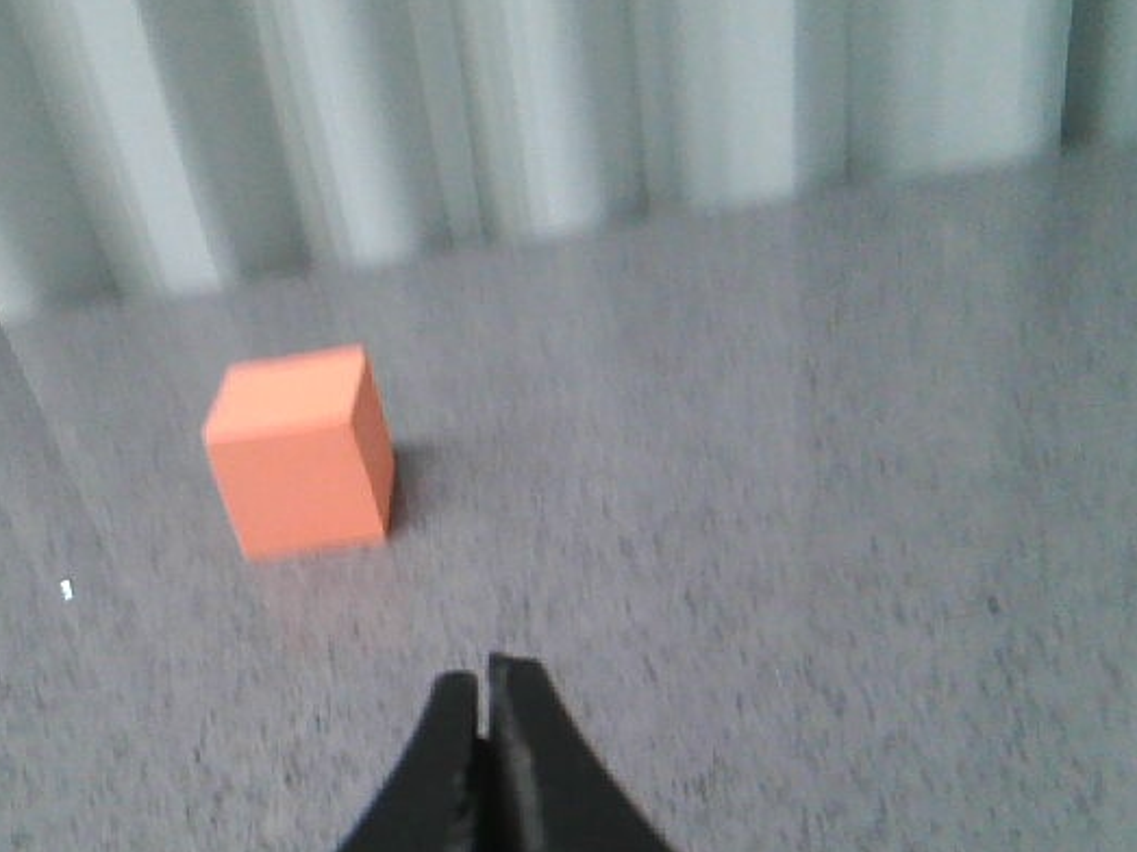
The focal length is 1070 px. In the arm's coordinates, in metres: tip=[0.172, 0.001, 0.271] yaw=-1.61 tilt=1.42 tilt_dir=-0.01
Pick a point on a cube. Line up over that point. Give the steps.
Cube: at (296, 440)
Going straight down, the gripper lands: below the image
Offset right in the image ~ -0.092 m
Offset up in the image ~ 0.277 m
Image right, in the arm's axes = (cos(yaw), sin(yaw)) = (cos(-1.61), sin(-1.61)) = (-0.039, -0.999)
Image up, in the arm's axes = (-sin(yaw), cos(yaw)) = (0.999, -0.039)
Move = offset right * image right + offset up * image up = -0.092 * (-0.039, -0.999) + 0.277 * (0.999, -0.039) = (0.280, 0.081) m
Goal = tip + move = (0.172, 0.001) + (0.280, 0.081) = (0.452, 0.082) m
Distance to move = sqrt(0.280**2 + 0.081**2) = 0.291 m
Lined up before moving (within 0.02 m)? 0.291 >= 0.02, so no
